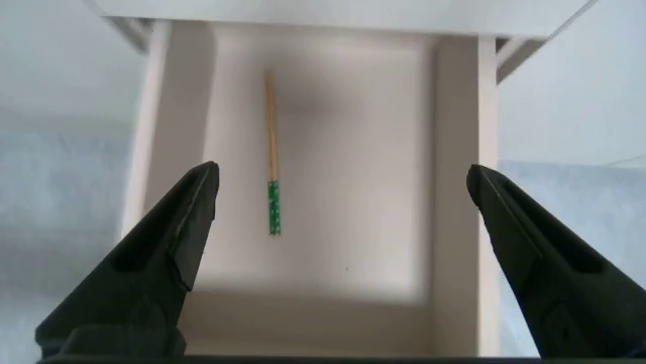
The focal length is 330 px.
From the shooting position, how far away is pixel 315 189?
0.455m

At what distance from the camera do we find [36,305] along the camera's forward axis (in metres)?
0.802

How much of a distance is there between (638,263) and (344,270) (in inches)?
30.48

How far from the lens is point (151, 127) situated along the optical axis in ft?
1.073

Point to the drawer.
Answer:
[151, 152]

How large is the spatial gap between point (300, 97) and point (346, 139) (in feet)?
0.282

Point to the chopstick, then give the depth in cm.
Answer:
[271, 166], 45.9 cm

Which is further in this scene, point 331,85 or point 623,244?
point 623,244

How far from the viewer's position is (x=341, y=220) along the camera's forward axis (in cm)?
44.9

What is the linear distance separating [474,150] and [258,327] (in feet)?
1.113

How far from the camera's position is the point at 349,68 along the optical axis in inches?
17.47

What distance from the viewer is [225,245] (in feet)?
1.473

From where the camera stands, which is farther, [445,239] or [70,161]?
[70,161]

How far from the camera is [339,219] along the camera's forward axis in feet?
1.473

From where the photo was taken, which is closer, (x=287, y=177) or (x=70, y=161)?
(x=287, y=177)

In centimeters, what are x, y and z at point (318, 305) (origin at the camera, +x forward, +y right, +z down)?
(43.5, -0.3, 16.4)

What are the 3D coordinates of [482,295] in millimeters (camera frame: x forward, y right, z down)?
(300, 148, 104)

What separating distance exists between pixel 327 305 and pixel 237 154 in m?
0.238

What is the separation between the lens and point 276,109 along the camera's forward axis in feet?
1.508
